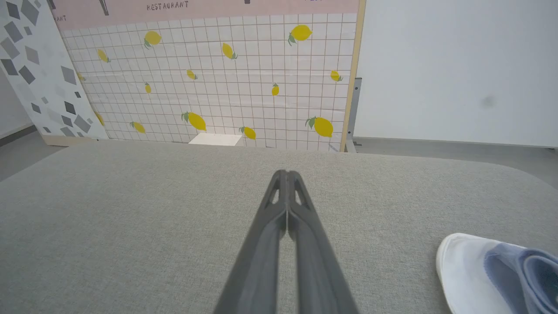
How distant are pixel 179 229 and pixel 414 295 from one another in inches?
10.29

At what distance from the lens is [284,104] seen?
84.2 cm

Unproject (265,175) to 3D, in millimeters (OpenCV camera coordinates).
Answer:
(-22, 30, 351)

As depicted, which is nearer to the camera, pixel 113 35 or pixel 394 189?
pixel 394 189

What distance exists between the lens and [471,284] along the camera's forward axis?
20.1cm

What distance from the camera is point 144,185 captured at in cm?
33.8

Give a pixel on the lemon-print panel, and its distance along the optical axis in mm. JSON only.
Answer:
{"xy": [226, 87], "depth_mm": 851}

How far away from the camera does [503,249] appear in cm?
19.3

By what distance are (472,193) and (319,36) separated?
2.016 feet

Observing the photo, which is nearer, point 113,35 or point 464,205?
point 464,205

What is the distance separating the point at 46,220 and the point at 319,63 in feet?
2.53

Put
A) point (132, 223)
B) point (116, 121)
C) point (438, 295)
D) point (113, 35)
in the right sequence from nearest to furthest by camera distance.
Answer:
1. point (438, 295)
2. point (132, 223)
3. point (113, 35)
4. point (116, 121)

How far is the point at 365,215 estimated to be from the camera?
27.6 cm

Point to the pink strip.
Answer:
(209, 6)

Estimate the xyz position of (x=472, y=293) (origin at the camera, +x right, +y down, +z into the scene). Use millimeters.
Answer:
(185, 131, 195)

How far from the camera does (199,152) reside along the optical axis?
426 mm

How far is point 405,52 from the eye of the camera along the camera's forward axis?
32.12 inches

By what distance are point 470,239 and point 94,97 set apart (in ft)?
4.53

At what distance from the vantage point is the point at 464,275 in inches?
8.22
